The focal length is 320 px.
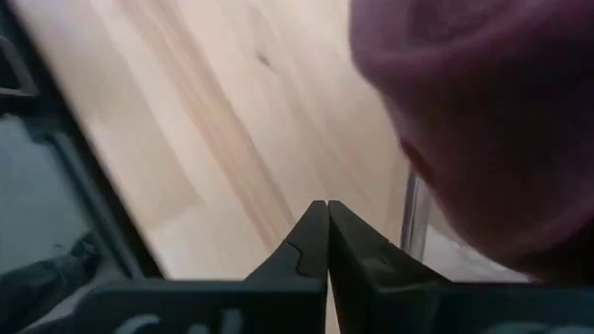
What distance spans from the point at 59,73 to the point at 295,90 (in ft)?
0.535

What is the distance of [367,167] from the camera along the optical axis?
0.182 metres

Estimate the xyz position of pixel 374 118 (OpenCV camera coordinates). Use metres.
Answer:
(0.044, -0.028, 0.179)

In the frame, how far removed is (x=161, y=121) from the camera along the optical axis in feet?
0.665

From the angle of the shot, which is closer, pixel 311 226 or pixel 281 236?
pixel 311 226

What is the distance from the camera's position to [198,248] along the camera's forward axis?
0.205m

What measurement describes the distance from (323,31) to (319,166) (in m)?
0.076

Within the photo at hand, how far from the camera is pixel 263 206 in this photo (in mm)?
195

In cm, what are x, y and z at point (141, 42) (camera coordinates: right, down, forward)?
(-9.8, -7.9, 20.1)

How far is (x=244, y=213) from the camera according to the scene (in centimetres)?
19.7

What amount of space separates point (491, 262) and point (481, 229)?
22 mm

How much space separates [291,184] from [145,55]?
124mm

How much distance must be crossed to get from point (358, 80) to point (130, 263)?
0.608ft

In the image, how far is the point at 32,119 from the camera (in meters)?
0.210

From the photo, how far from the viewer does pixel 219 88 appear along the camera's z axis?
0.637 feet

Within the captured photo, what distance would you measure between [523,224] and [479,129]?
0.055 meters

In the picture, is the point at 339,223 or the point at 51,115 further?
the point at 51,115

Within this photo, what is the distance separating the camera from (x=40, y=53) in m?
0.213

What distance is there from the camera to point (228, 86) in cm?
19.3

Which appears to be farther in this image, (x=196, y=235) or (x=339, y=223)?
(x=196, y=235)

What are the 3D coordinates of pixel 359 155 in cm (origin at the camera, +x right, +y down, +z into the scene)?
(3.6, -0.7, 18.2)
